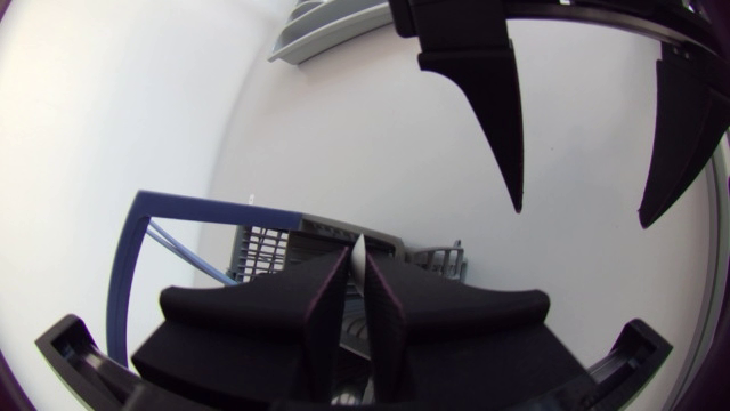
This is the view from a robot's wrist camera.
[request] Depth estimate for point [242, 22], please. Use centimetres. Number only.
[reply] 65.8
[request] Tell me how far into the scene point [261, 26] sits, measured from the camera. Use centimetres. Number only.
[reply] 71.6
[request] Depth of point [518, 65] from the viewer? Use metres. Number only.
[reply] 0.192
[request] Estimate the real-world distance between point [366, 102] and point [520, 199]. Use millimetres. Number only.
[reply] 248
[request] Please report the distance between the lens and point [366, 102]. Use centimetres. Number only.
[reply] 31.1
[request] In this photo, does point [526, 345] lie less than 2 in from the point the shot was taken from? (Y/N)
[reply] Y
